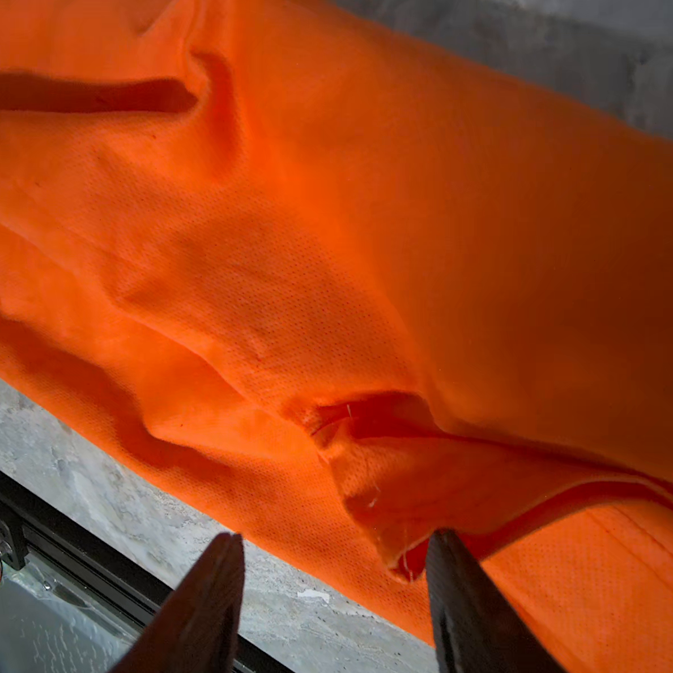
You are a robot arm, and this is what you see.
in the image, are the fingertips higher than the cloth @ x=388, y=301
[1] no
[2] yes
[1] no

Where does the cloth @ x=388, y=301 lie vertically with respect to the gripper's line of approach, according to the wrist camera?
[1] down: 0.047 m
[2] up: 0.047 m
[2] up: 0.047 m

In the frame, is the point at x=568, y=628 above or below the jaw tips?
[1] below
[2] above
[1] below

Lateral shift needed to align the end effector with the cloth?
right: 0.017 m

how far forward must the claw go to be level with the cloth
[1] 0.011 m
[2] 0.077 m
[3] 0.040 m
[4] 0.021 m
[3] 0.040 m

